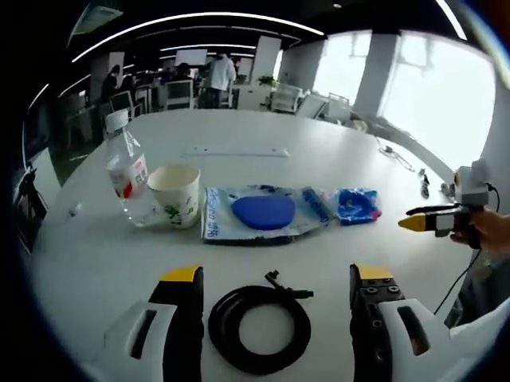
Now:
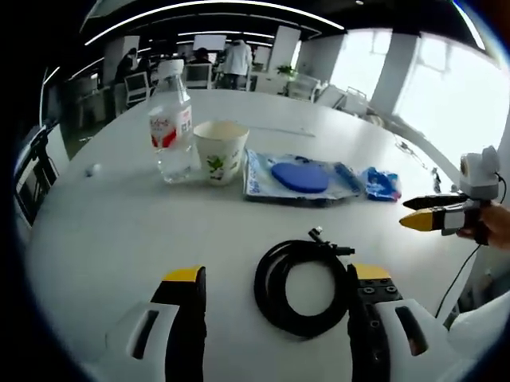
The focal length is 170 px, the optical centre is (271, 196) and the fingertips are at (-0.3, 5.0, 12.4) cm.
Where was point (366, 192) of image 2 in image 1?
[339, 217]
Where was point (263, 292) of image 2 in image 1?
[219, 335]
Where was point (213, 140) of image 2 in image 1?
[164, 190]
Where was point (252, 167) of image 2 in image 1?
[211, 207]
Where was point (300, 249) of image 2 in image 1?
[254, 294]
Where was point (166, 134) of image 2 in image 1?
[124, 187]
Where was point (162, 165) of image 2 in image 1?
[128, 212]
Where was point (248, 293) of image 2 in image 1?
[207, 334]
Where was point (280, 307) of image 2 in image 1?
[235, 349]
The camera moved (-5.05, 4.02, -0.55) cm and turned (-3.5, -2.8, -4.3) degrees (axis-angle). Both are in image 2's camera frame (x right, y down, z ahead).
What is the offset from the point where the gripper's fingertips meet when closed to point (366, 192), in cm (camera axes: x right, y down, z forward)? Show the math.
In image 1: (339, 217)
Lens distortion: too large to triangulate
Estimated depth ≈ 29.9 cm
Right of the camera ≈ 19.1 cm
Down from the camera ≈ -0.8 cm
Offset = (right, down, depth) - fingertips = (19.1, -0.8, 29.9) - (-0.3, 5.0, 12.4) = (19.4, -5.8, 17.5) cm
Would closing now pinch that exact spot? no
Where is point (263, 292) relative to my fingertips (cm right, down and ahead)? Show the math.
In image 1: (219, 335)
Lens distortion: too large to triangulate
Estimated depth ≈ 14.1 cm
Right of the camera ≈ -0.8 cm
Down from the camera ≈ 9.1 cm
Offset = (right, down, depth) - fingertips = (-0.8, 9.1, 14.1) - (-0.3, 5.0, 12.4) = (-0.5, 4.1, 1.7) cm
Would closing now pinch that exact spot? no
